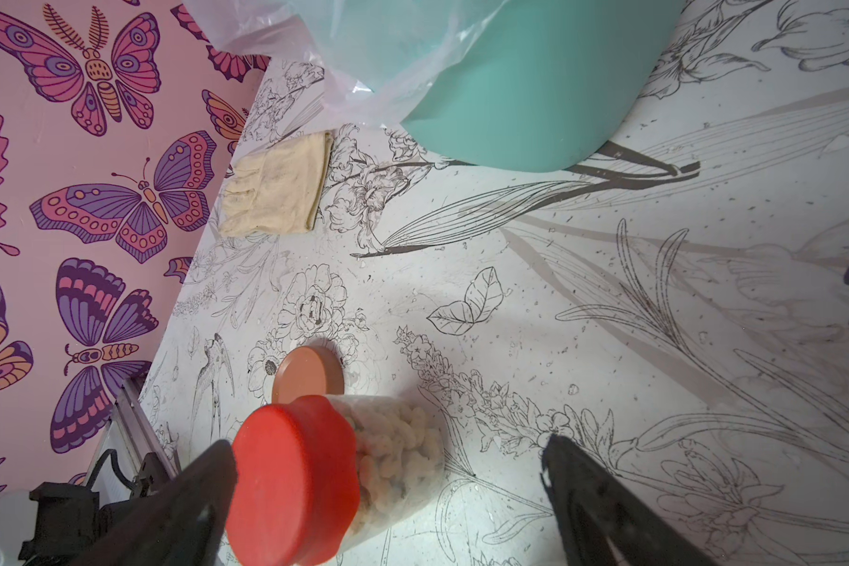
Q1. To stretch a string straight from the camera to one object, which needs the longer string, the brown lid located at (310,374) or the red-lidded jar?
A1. the brown lid

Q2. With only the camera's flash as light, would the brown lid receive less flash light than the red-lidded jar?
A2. yes

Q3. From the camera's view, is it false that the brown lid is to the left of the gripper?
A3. no

